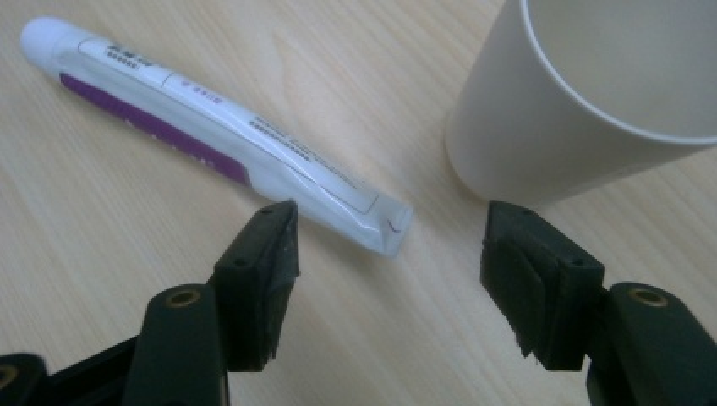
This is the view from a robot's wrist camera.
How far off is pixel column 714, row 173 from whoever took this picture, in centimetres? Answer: 18.5 centimetres
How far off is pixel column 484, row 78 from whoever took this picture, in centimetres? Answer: 12.0 centimetres
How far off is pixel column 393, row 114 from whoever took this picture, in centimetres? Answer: 19.1 centimetres
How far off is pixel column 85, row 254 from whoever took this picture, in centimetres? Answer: 17.5 centimetres
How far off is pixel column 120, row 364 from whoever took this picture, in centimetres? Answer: 6.2 centimetres
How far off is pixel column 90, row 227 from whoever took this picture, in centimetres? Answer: 17.7 centimetres
